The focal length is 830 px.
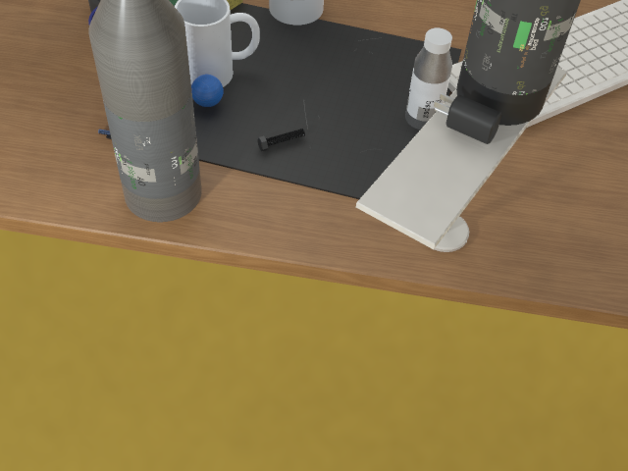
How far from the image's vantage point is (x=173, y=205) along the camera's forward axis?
0.904 metres

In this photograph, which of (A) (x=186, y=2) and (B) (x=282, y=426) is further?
(B) (x=282, y=426)

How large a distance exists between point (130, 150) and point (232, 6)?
0.395 meters

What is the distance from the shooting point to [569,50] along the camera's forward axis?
1100mm

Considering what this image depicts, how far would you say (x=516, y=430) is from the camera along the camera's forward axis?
5.644 feet

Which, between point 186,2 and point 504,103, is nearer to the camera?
point 504,103

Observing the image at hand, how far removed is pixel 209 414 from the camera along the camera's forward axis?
171.4 centimetres

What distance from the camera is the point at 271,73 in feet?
3.528

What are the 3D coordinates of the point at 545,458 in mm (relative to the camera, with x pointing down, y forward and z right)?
(453, 1685, 469)

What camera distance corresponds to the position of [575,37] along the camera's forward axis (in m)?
1.117

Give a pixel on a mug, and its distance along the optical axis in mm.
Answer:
(213,37), 987 mm

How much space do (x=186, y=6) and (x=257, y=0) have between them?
184mm

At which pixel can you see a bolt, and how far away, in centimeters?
(279,138), 98.8 centimeters

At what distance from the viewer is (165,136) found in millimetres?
822

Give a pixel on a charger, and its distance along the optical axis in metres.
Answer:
[470,118], 0.774 metres

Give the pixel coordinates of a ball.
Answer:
(207, 90)

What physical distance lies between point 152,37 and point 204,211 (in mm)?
248

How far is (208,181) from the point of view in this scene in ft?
3.153

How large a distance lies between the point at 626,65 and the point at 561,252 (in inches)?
12.76

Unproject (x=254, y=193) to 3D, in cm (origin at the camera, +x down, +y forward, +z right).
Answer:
(-4.8, 95.2, -6.8)

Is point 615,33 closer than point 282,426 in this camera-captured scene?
Yes
